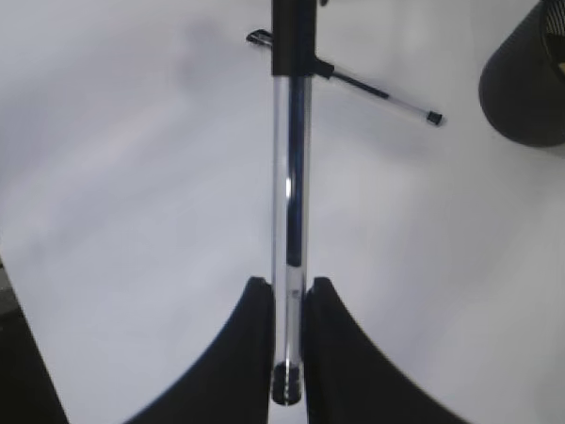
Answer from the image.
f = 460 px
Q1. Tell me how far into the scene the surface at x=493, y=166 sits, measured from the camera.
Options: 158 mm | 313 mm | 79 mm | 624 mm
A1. 313 mm

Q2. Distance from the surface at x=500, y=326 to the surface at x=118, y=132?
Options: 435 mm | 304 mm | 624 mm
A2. 304 mm

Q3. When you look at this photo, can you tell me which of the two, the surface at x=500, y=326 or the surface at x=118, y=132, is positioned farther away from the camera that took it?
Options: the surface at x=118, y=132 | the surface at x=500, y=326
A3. the surface at x=118, y=132

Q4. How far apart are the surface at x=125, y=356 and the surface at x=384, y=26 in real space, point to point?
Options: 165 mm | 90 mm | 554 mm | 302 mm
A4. 302 mm

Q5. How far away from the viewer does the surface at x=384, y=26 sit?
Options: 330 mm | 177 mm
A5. 330 mm

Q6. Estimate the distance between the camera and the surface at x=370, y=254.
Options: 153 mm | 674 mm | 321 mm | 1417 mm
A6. 321 mm

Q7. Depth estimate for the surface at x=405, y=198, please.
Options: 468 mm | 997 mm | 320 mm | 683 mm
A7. 320 mm

